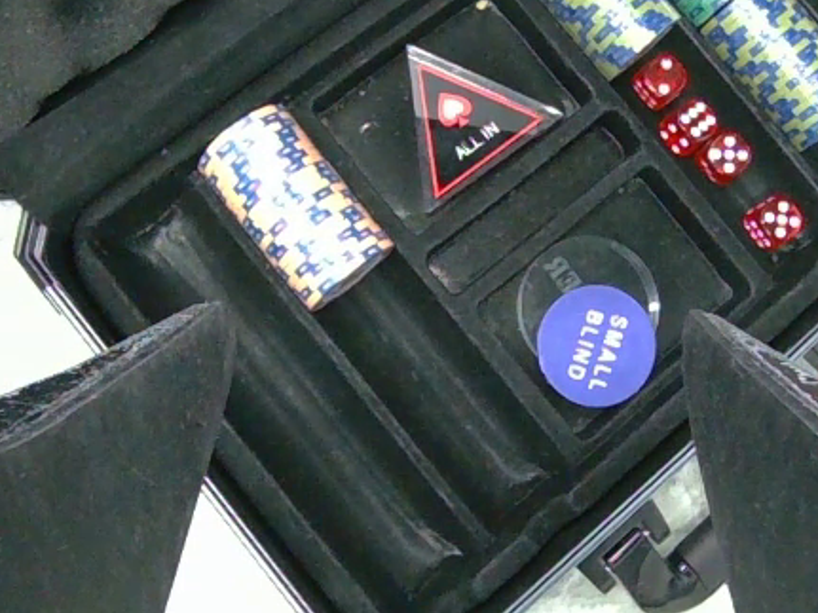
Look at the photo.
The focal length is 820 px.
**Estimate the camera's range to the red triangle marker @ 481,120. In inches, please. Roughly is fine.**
around 13 inches

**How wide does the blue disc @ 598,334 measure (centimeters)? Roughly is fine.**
around 5 centimeters

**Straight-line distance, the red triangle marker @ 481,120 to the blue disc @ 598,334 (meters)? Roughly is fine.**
around 0.10 meters

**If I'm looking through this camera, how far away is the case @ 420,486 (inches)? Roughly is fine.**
around 12 inches

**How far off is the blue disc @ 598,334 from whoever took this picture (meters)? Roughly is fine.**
around 0.32 meters

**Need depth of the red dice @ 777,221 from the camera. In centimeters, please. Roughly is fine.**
around 34 centimeters

